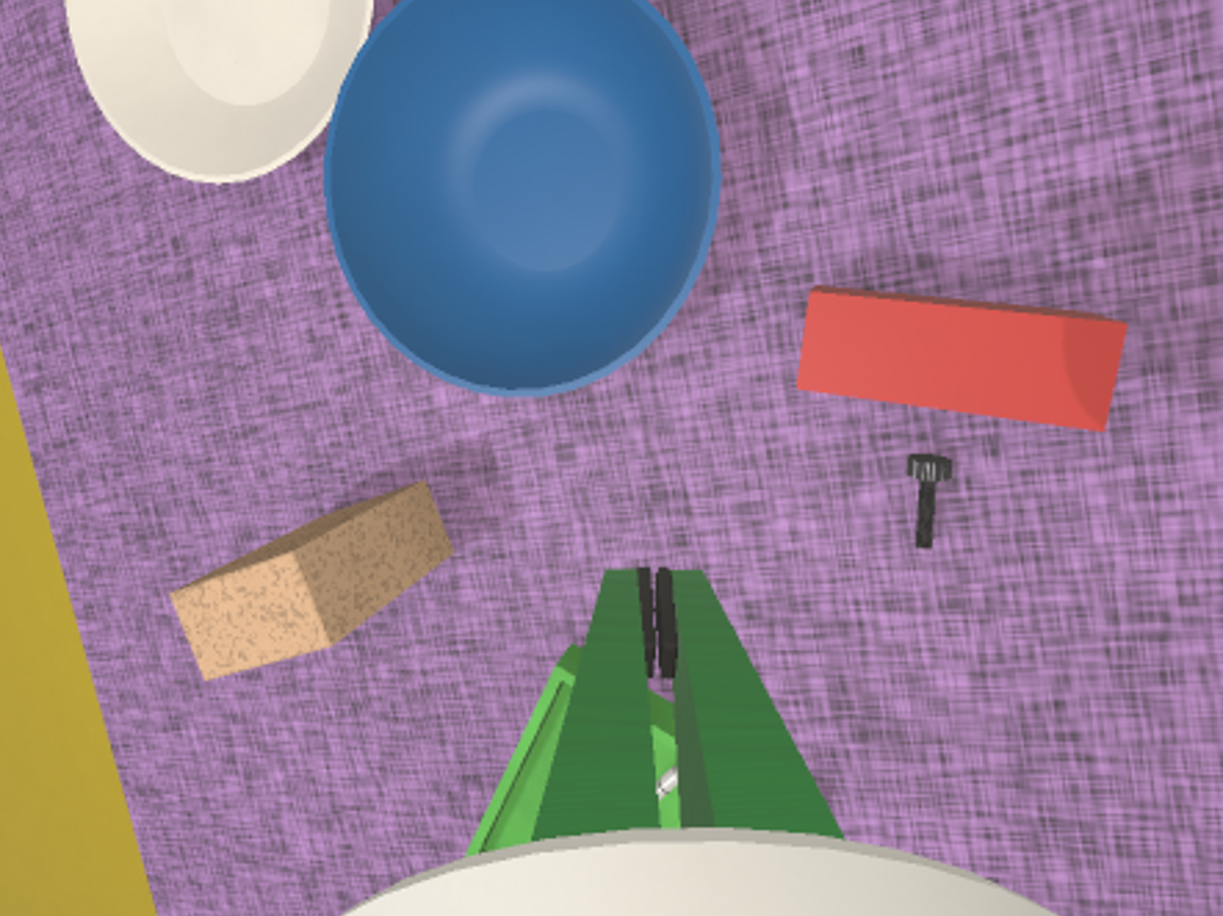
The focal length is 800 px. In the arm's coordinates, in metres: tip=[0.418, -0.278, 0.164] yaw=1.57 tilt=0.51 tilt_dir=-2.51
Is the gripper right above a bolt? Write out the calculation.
Bolt: pixel (928, 491)
Going straight down, the gripper lands at: (774, 384)
Gap right in the image ≈ 0.055 m
Gap up in the image ≈ -0.032 m
Image right, in the arm's axes = (cos(yaw), sin(yaw)) = (cos(1.57), sin(1.57)) = (0.001, 1.000)
Image up, in the arm's axes = (-sin(yaw), cos(yaw)) = (-1.000, 0.001)
Move = gap right × image right + gap up × image up = 0.055 × (0.001, 1.000) + (-0.032) × (-1.000, 0.001) = (0.032, 0.055) m
New position = tip + move = (0.418, -0.278) + (0.032, 0.055) = (0.450, -0.223) m
Distance to move = √(0.032² + 0.055²) = 0.064 m
Lined up (within 0.02 m)? 0.064 ≥ 0.02, so no
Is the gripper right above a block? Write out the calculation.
Block: pixel (961, 355)
Going straight down, the gripper lands at: (774, 384)
Gap right in the image ≈ 0.058 m
Gap up in the image ≈ 0.020 m
Image right, in the arm's axes = (cos(yaw), sin(yaw)) = (cos(1.57), sin(1.57)) = (0.001, 1.000)
Image up, in the arm's axes = (-sin(yaw), cos(yaw)) = (-1.000, 0.001)
Move = gap right × image right + gap up × image up = 0.058 × (0.001, 1.000) + 0.020 × (-1.000, 0.001) = (-0.020, 0.058) m
New position = tip + move = (0.418, -0.278) + (-0.020, 0.058) = (0.398, -0.220) m
Distance to move = √((-0.020)² + 0.058²) = 0.061 m
Lined up (within 0.02 m)? 0.061 ≥ 0.02, so no
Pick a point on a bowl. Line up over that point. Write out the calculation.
Bowl: pixel (521, 175)
Going straight down, the gripper lands at: (774, 384)
Gap right in the image ≈ -0.101 m
Gap up in the image ≈ 0.077 m
Image right, in the arm's axes = (cos(yaw), sin(yaw)) = (cos(1.57), sin(1.57)) = (0.001, 1.000)
Image up, in the arm's axes = (-sin(yaw), cos(yaw)) = (-1.000, 0.001)
Move = gap right × image right + gap up × image up = -0.101 × (0.001, 1.000) + 0.077 × (-1.000, 0.001) = (-0.077, -0.101) m
New position = tip + move = (0.418, -0.278) + (-0.077, -0.101) = (0.341, -0.379) m
Distance to move = √((-0.077)² + (-0.101)²) = 0.127 m
Already lined up (within 0.02 m)? 0.127 ≥ 0.02, so no
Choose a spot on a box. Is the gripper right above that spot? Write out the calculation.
Box: pixel (311, 582)
Going straight down, the gripper lands at: (774, 384)
Gap right in the image ≈ -0.143 m
Gap up in the image ≈ -0.066 m
Image right, in the arm's axes = (cos(yaw), sin(yaw)) = (cos(1.57), sin(1.57)) = (0.001, 1.000)
Image up, in the arm's axes = (-sin(yaw), cos(yaw)) = (-1.000, 0.001)
Move = gap right × image right + gap up × image up = -0.143 × (0.001, 1.000) + (-0.066) × (-1.000, 0.001) = (0.066, -0.143) m
New position = tip + move = (0.418, -0.278) + (0.066, -0.143) = (0.484, -0.421) m
Distance to move = √(0.066² + (-0.143)²) = 0.157 m
Lined up (within 0.02 m)? 0.157 ≥ 0.02, so no
